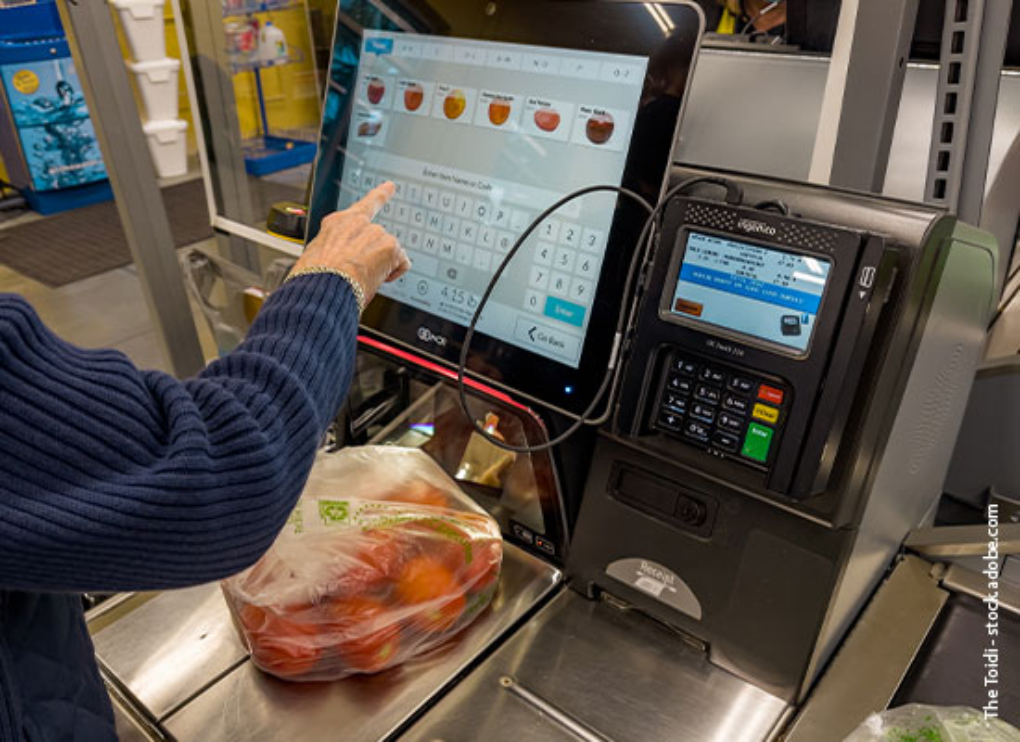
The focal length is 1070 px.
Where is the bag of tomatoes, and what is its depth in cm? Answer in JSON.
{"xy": [368, 570], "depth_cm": 84.8}
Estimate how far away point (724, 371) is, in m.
0.765
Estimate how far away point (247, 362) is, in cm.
71.5
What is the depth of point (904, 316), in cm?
72.9
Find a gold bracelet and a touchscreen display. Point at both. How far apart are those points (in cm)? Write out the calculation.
Gold bracelet: pixel (336, 273), depth ≈ 78.6 cm
Touchscreen display: pixel (494, 175), depth ≈ 91.6 cm
Difference across the image ≈ 14.9 cm
Depth difference = 91.6 - 78.6 = 13.0 cm
Distance = sqrt(difference across the image^2 + depth difference^2) = sqrt(14.9^2 + 13.0^2) = 19.8 cm
